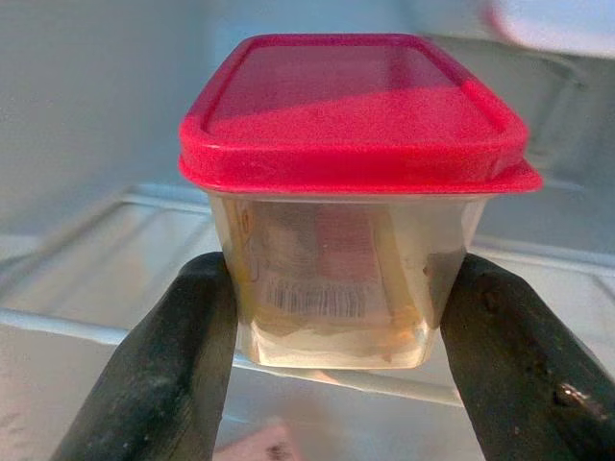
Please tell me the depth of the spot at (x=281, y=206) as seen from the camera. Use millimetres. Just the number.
70
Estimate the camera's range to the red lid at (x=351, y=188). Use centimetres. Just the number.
6.3
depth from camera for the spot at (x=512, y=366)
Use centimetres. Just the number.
6.7
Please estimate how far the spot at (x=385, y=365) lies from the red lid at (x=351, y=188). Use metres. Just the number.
0.058
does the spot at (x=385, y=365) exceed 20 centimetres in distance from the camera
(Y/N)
N
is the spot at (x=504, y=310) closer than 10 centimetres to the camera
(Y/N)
Y
